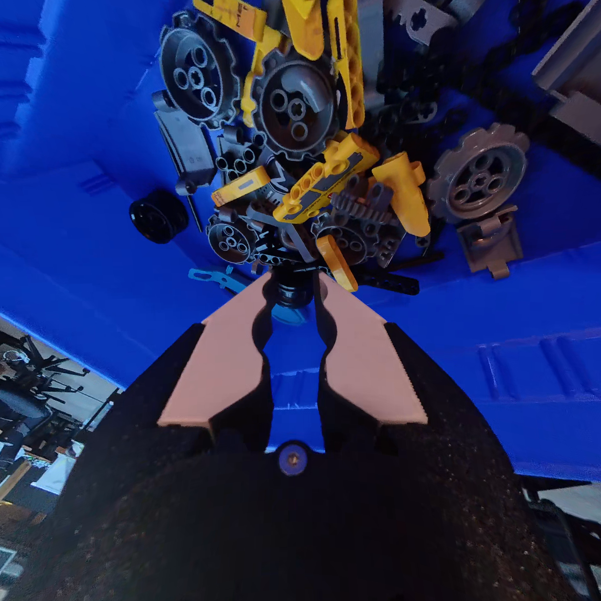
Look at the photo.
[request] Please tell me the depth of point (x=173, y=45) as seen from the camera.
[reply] Approx. 4.3 inches
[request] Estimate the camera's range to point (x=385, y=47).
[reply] Approx. 3.7 inches
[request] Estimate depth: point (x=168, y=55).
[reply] Approx. 4.4 inches
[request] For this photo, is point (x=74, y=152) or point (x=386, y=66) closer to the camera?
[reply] Point (x=386, y=66)
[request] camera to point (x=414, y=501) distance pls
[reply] Approx. 1.8 inches
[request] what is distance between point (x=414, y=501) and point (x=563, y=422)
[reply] Approx. 3.6 inches
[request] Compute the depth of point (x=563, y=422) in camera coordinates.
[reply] Approx. 3.7 inches
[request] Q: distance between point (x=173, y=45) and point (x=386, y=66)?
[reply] Approx. 3.6 inches
